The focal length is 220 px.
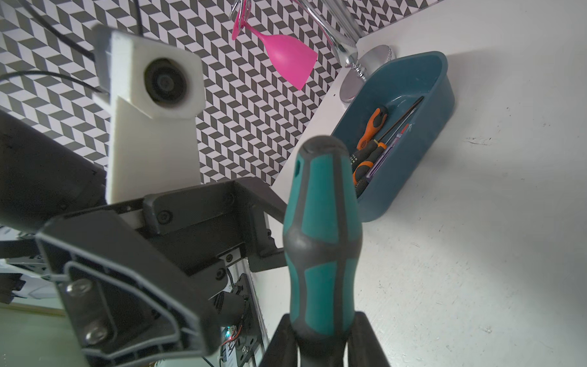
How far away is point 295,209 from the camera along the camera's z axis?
0.07 metres

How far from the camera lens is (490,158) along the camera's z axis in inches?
8.78

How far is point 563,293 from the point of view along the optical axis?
14.2cm

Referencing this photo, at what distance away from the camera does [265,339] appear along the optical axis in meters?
0.36

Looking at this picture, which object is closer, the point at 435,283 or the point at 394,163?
the point at 435,283

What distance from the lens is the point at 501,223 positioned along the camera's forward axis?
0.19 meters

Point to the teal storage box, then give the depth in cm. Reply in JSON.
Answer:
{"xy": [430, 104], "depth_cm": 25.1}

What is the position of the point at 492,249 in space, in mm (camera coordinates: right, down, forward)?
(184, 57, 186)

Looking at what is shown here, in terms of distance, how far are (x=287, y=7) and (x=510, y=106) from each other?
527mm

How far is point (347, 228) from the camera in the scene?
6.5 cm

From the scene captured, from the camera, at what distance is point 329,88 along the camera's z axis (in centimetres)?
64.7

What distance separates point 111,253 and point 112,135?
2.33 inches

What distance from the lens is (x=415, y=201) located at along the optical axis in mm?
267

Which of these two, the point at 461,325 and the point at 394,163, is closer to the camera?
the point at 461,325

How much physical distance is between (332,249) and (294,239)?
1.2 centimetres

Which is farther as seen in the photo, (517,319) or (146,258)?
(517,319)

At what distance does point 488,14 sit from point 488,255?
1.133 feet

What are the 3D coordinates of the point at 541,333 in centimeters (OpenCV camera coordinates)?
(18.2, 10.3, 14.1)
